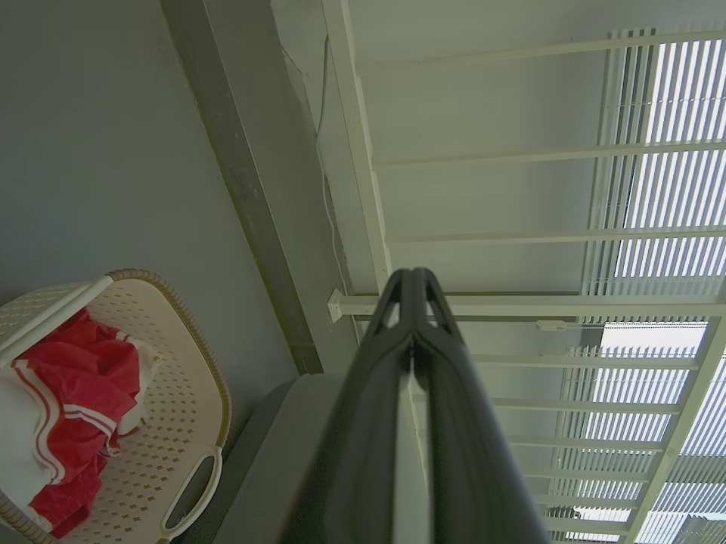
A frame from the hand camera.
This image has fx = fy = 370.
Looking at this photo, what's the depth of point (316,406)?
71.8 centimeters.

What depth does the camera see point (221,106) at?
About 66.8 centimeters from the camera.

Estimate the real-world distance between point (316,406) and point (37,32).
They're about 67.4 centimeters apart.

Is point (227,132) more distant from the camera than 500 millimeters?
Yes.

